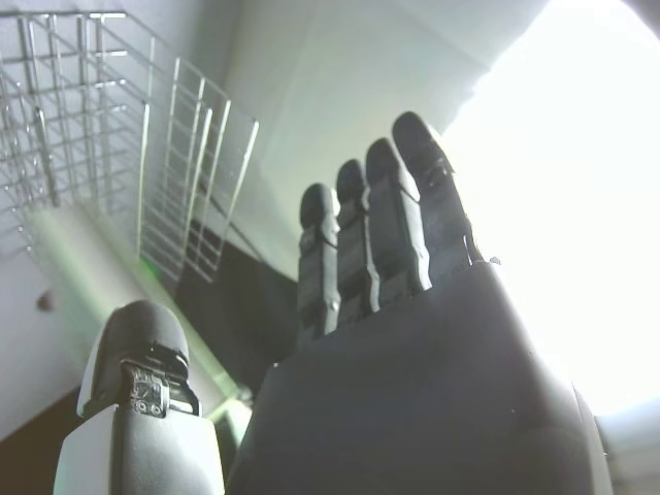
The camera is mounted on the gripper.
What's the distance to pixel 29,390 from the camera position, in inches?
20.5
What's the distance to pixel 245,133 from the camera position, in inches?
16.1
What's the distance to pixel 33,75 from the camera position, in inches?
8.9
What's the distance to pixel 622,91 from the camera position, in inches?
11.6
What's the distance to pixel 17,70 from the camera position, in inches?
8.6
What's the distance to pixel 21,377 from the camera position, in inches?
18.8
